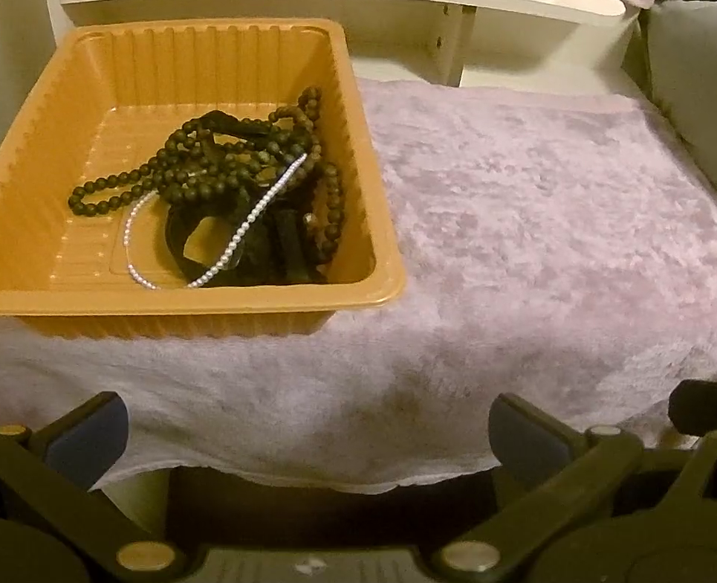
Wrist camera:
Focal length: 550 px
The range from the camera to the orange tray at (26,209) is 27.1 centimeters.
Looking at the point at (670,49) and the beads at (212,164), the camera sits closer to the beads at (212,164).
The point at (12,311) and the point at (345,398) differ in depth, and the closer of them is the point at (12,311).
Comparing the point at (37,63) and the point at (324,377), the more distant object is the point at (37,63).
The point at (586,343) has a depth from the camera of 30.2 centimeters.
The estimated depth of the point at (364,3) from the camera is 45.1 centimeters.
